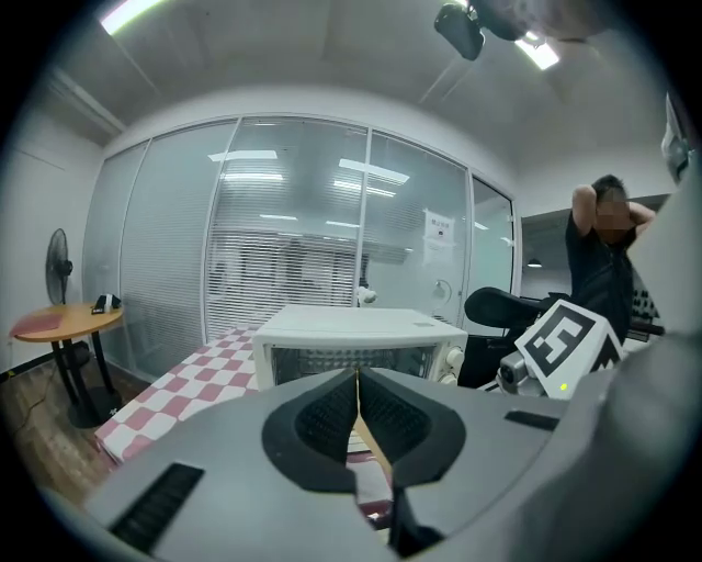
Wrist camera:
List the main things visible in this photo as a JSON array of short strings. ["robot gripper", "white oven", "checkered tablecloth", "round wooden table", "black fan", "glass partition with blinds", "person", "black and white marker block", "ceiling lights"]
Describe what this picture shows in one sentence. A fisheye view over a gripper shows a white oven beside a checkered tablecloth in a room with glass partitions, with a person standing on the right with raised arms.
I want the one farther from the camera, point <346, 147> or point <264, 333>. Point <346, 147>
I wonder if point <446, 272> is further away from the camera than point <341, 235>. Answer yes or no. Yes
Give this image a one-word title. Gripper
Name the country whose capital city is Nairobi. Kenya
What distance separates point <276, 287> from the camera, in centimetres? About 104.1cm
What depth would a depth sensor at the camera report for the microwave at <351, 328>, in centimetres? About 30.9cm
